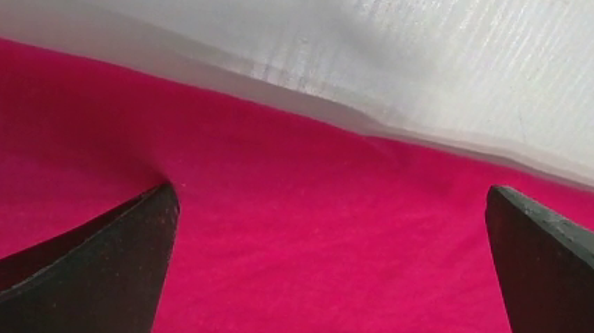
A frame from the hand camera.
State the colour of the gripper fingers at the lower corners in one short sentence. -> The gripper fingers are dark grey or black.
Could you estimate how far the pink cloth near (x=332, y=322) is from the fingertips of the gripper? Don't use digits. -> Eight centimetres.
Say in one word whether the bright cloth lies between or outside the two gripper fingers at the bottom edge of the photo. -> Between
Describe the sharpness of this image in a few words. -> Soft and slightly blurry
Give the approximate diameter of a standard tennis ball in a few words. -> About 6.7 centimetres
